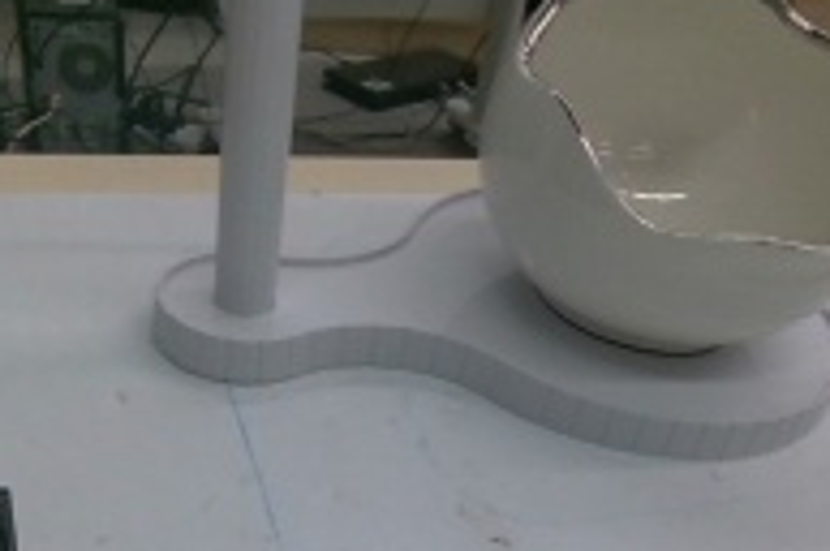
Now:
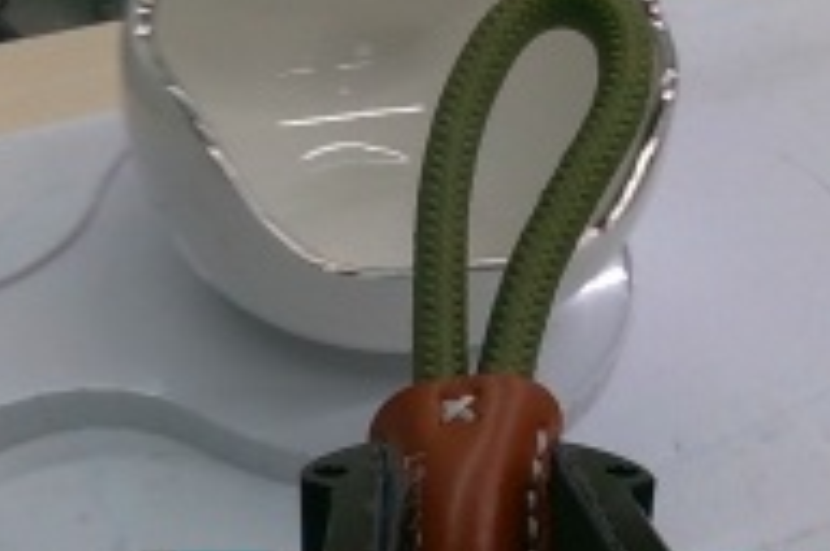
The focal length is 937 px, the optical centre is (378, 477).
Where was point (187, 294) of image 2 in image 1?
[485, 292]
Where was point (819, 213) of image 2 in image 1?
out of view
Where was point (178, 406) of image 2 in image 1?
[480, 355]
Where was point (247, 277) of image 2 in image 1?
[571, 243]
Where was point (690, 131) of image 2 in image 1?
out of view
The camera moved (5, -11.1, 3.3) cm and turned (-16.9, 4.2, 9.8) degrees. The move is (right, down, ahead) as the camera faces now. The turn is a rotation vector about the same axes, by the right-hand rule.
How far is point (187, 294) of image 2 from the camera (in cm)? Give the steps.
Match in image 1: (485, 292)
Lens distortion: small
Without the rotation = (485, 292) rotated by (16.9, -4.2, -9.8) degrees = (362, -32)
Disparity in y = -32 - 294 = -326 px
Pixels from centre = -32 - 477 = -509 px
Depth = (focal length × move down - pixels from centre × move ahead) / disparity = (937 × (-11.1) - (-509) × 3.3) / (-326) = (-10400.7 - (-1679.7)) / (-326) = -8721 / (-326) = 26.8 cm
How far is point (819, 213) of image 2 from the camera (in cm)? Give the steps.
Match in image 1: out of view, so can't triangulate
Depth ≈ 33.6 cm
